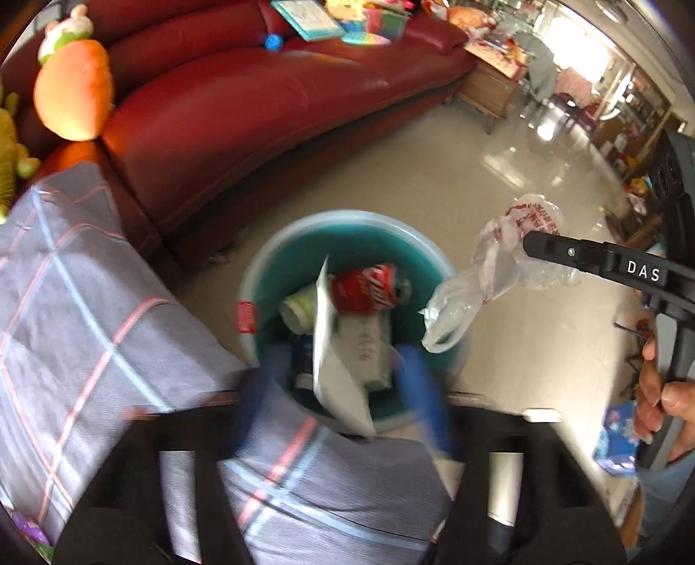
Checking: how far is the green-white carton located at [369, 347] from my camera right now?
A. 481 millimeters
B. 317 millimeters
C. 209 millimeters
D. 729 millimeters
B. 317 millimeters
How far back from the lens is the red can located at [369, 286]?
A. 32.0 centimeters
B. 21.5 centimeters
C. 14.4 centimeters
A. 32.0 centimeters
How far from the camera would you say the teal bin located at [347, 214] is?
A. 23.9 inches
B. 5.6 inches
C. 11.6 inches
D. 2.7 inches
C. 11.6 inches
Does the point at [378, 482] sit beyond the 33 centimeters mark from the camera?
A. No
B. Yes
A. No
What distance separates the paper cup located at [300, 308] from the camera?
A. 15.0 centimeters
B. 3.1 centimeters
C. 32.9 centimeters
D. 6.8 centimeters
C. 32.9 centimeters
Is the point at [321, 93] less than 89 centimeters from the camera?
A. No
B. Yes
B. Yes
